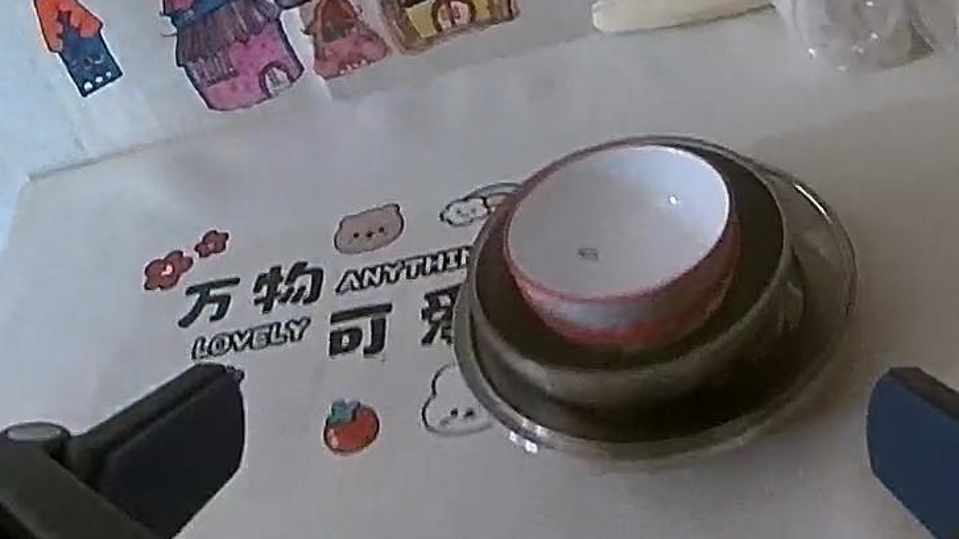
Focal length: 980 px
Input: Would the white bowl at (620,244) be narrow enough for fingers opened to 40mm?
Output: No
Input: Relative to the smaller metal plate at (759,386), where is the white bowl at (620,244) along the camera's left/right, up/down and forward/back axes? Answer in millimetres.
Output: 49 to the left, 50 up, 28 forward
